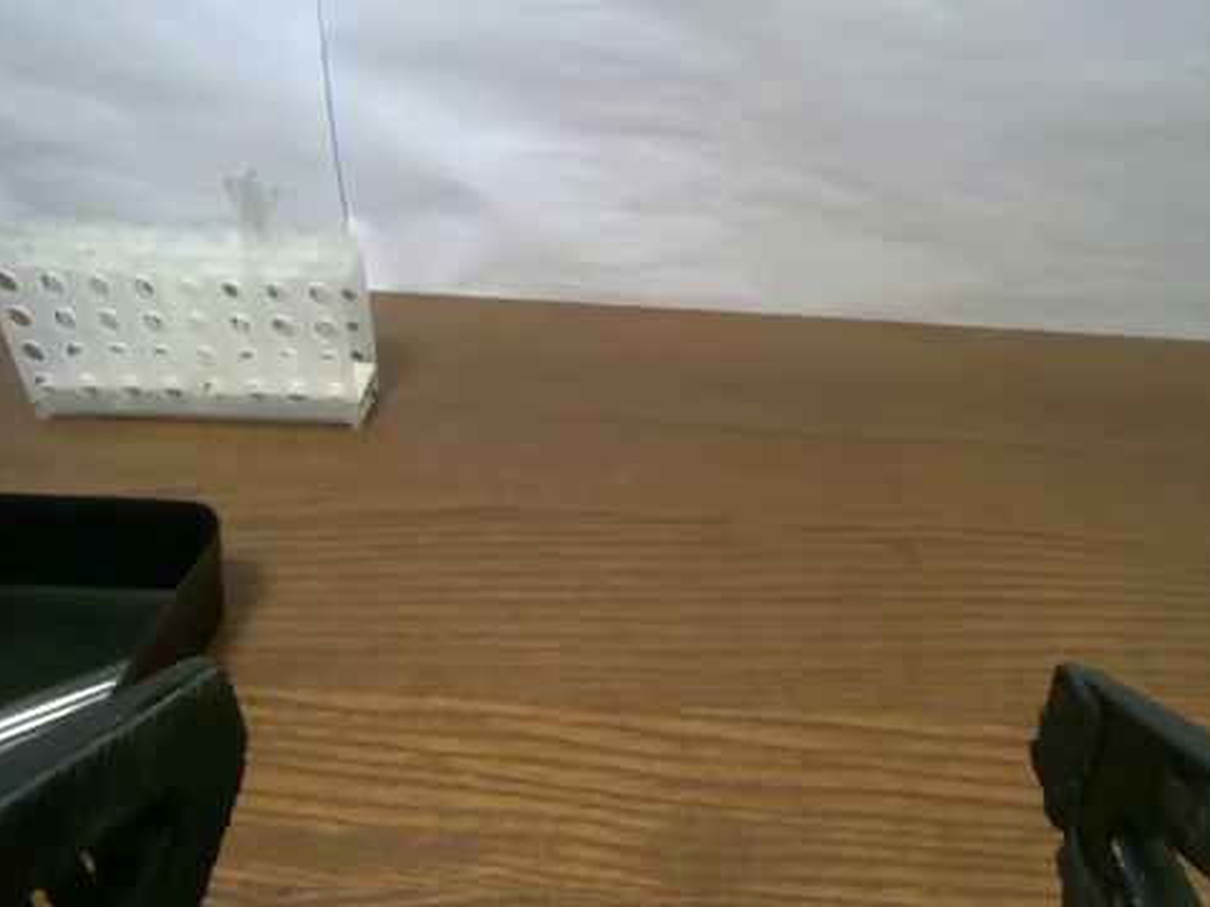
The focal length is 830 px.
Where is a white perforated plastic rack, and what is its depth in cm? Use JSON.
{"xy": [167, 318], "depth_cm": 43.4}
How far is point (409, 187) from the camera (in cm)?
58.6
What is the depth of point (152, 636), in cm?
26.8
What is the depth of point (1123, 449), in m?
0.495
